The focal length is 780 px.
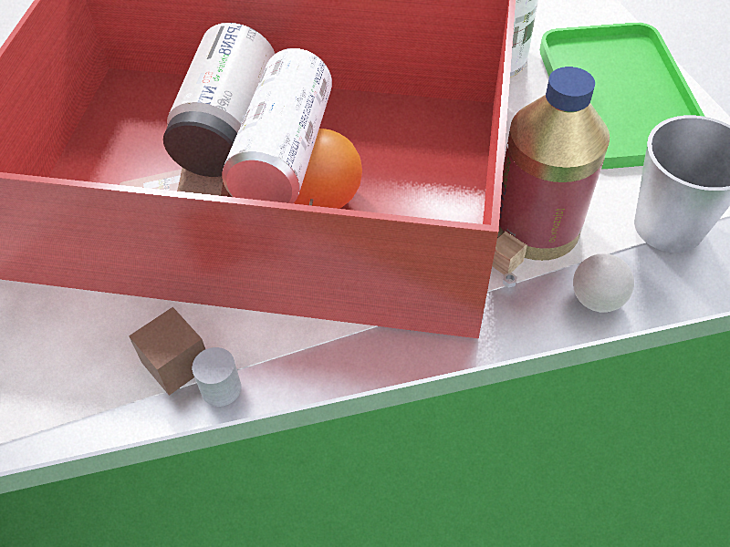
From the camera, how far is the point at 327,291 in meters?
0.55

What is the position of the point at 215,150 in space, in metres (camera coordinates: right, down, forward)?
(-0.115, -0.094, 0.598)

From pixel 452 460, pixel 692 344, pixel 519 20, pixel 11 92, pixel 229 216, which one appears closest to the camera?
pixel 229 216

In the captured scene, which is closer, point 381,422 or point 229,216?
point 229,216

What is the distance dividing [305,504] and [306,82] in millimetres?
814

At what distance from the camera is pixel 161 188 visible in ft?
2.15

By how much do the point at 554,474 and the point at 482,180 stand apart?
2.384ft

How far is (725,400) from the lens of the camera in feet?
4.27

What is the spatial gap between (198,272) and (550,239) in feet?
0.86

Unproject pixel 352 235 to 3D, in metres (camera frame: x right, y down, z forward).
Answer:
(-0.008, -0.024, 0.493)

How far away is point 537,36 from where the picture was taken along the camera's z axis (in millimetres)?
777

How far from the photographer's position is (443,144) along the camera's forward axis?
682 millimetres

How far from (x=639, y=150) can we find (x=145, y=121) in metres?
0.44

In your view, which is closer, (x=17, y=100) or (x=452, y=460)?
(x=17, y=100)

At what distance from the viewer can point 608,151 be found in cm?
67.2

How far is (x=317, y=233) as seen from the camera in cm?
49.7

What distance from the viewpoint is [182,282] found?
0.57 metres
